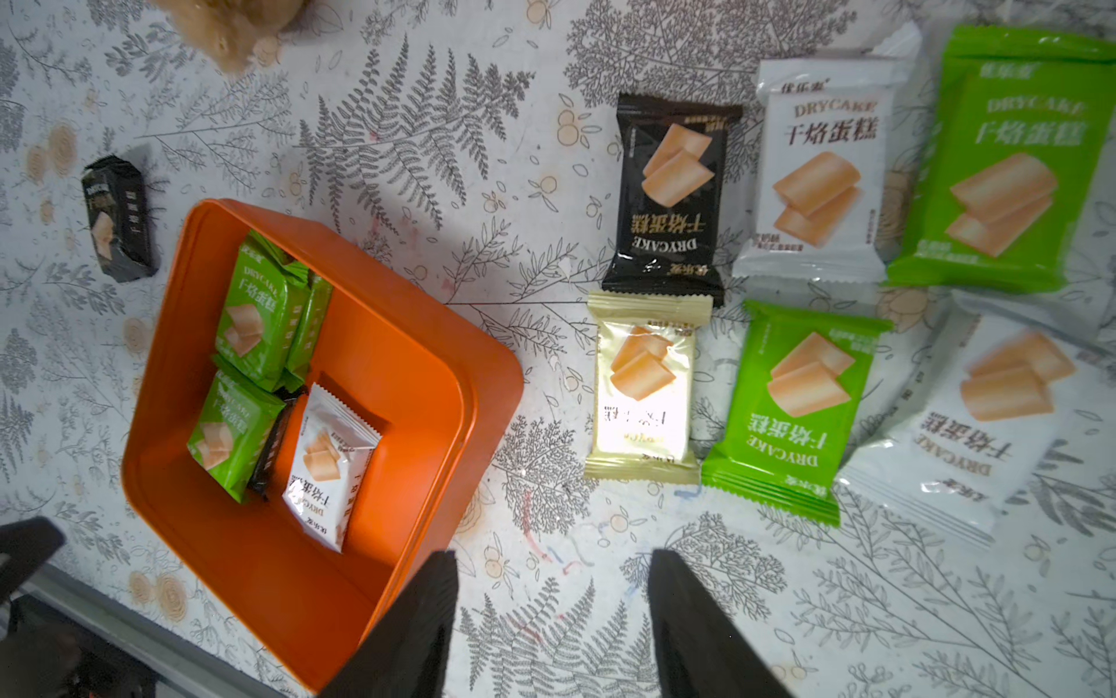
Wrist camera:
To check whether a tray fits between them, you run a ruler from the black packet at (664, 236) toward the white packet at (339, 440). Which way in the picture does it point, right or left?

left

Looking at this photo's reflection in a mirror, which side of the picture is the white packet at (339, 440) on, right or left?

right

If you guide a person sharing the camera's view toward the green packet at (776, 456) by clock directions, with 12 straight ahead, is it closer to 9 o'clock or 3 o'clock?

3 o'clock

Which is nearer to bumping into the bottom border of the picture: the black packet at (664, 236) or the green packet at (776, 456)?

the green packet

